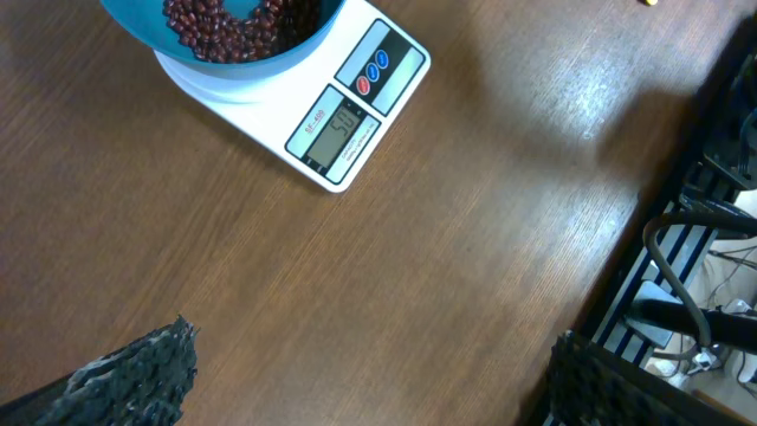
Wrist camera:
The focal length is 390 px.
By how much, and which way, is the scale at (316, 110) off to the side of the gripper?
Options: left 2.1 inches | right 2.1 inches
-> left 2.1 inches
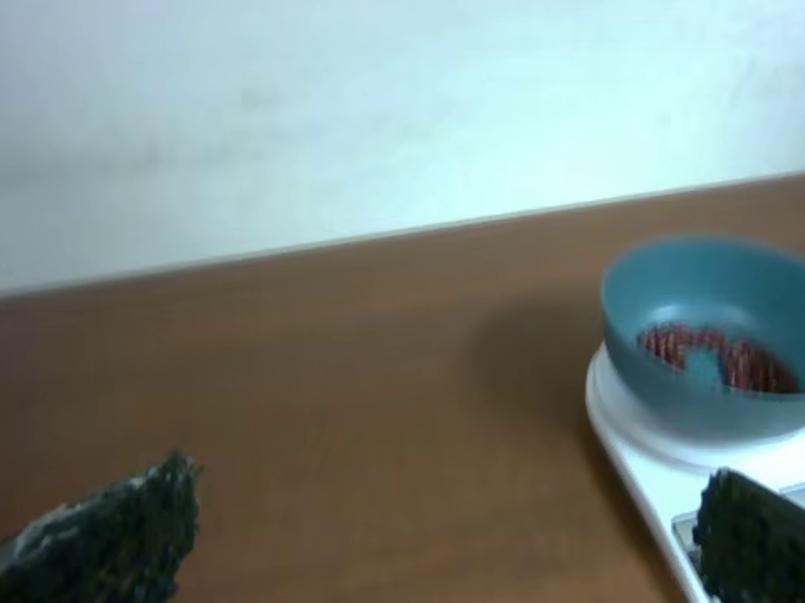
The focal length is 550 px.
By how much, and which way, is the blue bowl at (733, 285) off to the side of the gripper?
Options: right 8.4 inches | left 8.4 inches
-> right 8.4 inches
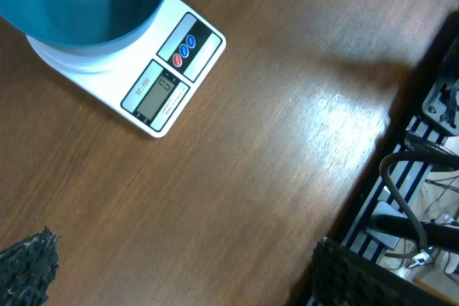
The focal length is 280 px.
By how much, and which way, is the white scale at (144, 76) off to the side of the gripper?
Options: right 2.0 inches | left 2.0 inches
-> left 2.0 inches
